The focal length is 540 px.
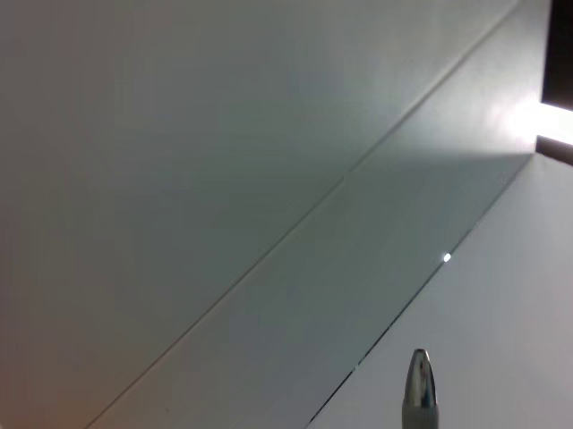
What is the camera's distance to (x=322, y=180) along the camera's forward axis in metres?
0.66

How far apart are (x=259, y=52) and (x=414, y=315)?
63.8 centimetres

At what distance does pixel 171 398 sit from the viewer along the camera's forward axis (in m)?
0.61

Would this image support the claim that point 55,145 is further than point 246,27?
No

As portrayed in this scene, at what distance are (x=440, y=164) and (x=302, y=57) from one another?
0.40 meters

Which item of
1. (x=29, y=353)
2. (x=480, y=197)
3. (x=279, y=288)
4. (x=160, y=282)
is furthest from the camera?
(x=480, y=197)

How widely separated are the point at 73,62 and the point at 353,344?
664 millimetres

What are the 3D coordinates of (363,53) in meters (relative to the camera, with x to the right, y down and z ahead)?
(0.094, -0.185, 0.617)

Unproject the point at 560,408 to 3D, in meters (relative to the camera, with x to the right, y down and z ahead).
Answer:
(0.424, 0.292, 0.832)

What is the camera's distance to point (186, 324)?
0.58m

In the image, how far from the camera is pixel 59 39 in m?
0.37

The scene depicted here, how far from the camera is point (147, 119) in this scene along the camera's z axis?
442 millimetres

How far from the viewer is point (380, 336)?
96.7cm

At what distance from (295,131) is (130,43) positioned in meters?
0.22

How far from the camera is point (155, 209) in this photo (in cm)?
48.6

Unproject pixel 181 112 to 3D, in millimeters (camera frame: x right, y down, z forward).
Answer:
(-84, -89, 463)

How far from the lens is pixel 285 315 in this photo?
0.71 m

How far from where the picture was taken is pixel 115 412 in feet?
1.83

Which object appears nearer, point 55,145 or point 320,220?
point 55,145

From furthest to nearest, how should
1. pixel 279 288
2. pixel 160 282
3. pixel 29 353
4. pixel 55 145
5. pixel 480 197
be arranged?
pixel 480 197, pixel 279 288, pixel 160 282, pixel 29 353, pixel 55 145

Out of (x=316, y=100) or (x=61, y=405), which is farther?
(x=316, y=100)

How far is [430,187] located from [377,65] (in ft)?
0.96

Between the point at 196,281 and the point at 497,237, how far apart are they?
0.70 meters
